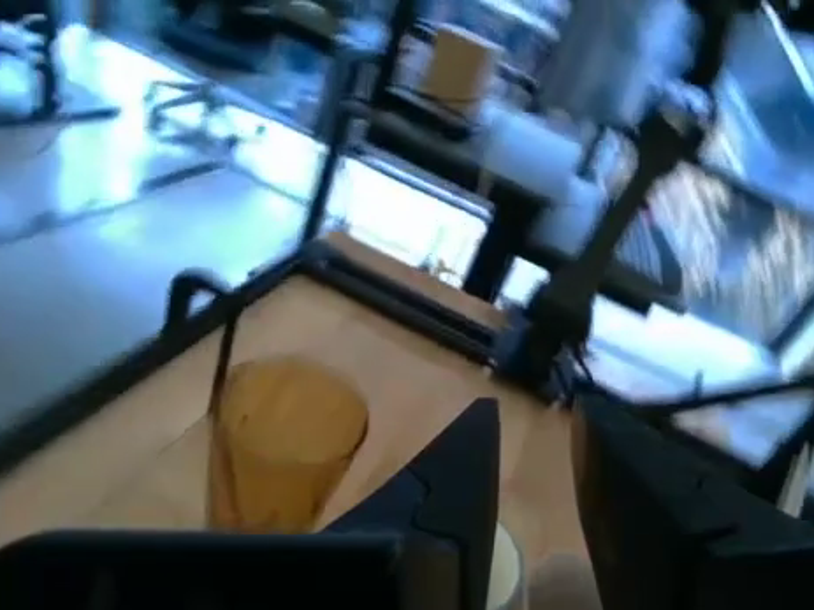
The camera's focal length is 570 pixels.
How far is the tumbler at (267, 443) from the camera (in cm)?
33.6
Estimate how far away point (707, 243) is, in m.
2.870
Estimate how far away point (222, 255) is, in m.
2.166
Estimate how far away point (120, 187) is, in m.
2.218
